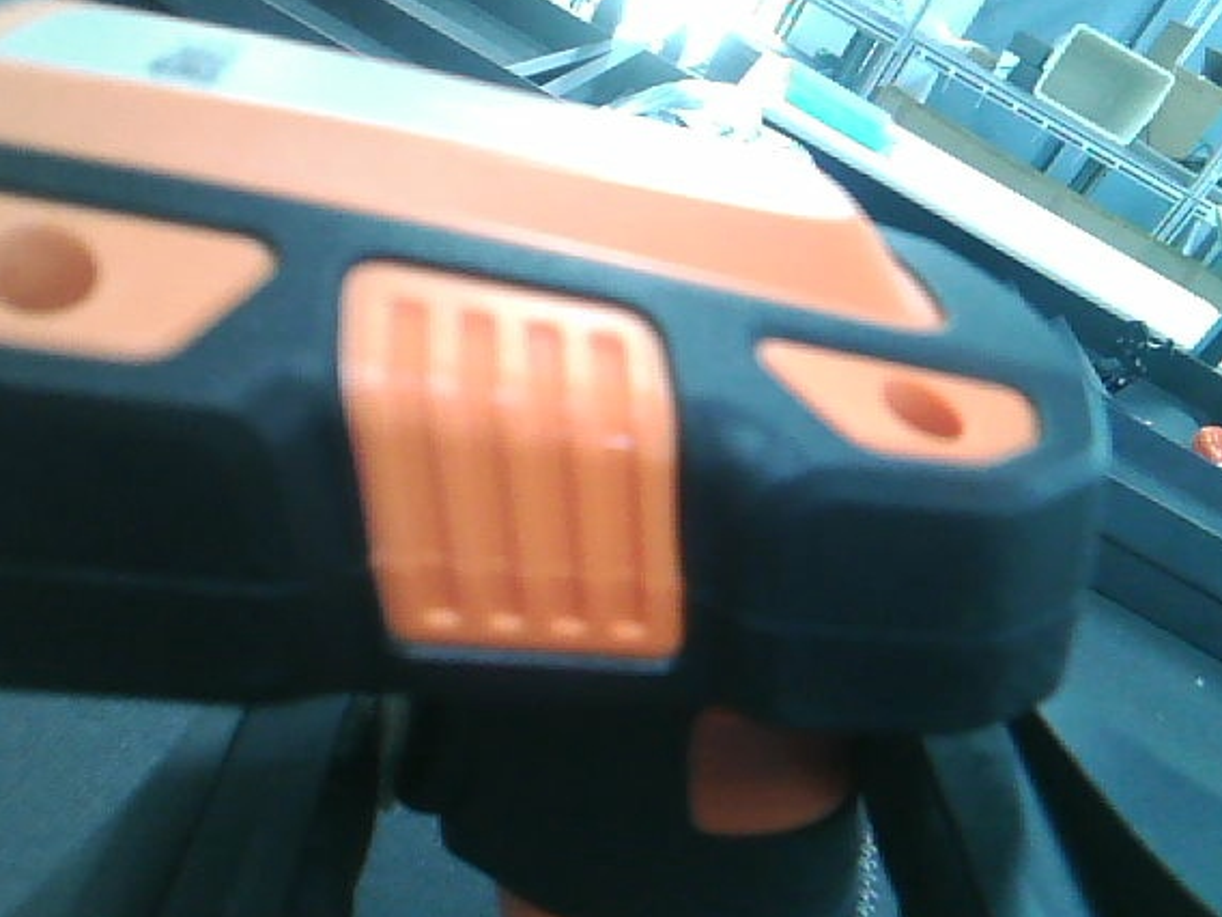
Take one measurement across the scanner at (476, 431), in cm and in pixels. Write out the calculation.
True size ≈ 6.0 cm
Opposite edges: (396, 785), (551, 103)
Size in the image = √((551 - 396)² + (785 - 103)²) = 699 px
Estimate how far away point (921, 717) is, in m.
0.062
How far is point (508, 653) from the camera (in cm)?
6.1
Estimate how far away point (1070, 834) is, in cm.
8.1
